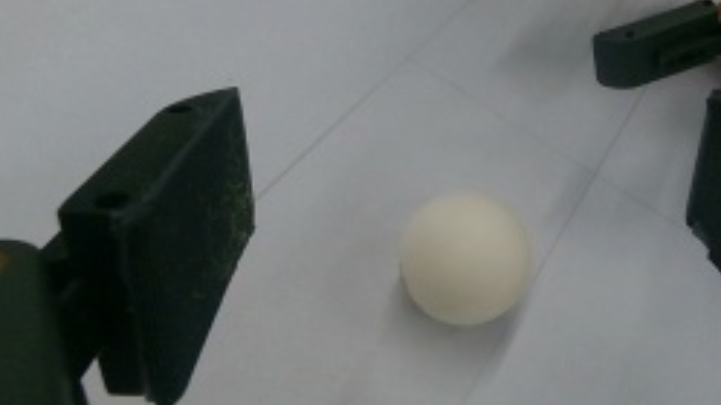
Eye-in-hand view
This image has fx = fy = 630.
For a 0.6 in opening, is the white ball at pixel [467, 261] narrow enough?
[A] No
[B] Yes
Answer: [A]
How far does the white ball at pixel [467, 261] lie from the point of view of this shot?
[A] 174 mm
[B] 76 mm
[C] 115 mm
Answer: [A]
